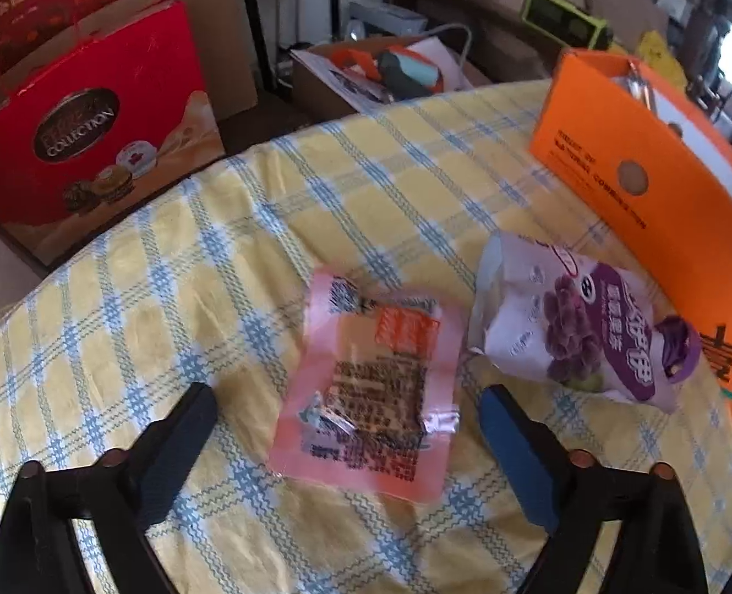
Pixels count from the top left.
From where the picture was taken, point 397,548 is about 90 millimeters away.
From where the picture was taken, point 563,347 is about 97 millimeters away.
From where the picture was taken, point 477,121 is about 192 millimeters away.
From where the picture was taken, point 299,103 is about 507 millimeters away.
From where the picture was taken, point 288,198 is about 149 millimeters away.
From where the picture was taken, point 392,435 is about 103 millimeters away.
